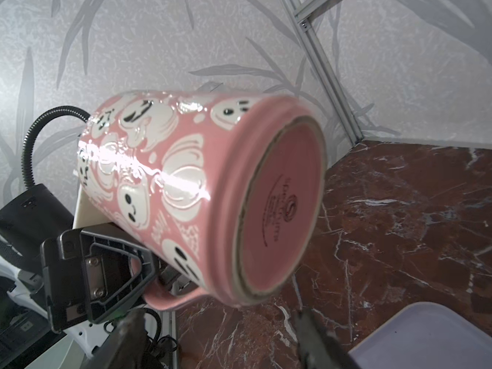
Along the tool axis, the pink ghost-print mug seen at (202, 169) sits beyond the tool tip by 0.5 in.
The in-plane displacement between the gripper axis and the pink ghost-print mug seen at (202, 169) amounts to 0.1 in to the left and 2.1 in up.
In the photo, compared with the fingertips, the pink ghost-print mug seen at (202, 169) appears higher.
